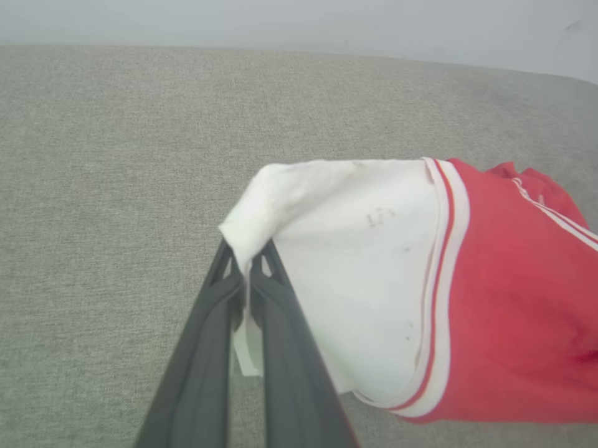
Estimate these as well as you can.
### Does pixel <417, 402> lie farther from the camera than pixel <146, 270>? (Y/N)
N

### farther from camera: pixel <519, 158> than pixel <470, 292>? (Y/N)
Y

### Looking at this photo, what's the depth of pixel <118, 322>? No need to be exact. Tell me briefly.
Looks like 16 centimeters.

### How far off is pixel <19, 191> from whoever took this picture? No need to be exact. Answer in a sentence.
It's 19 centimeters away.

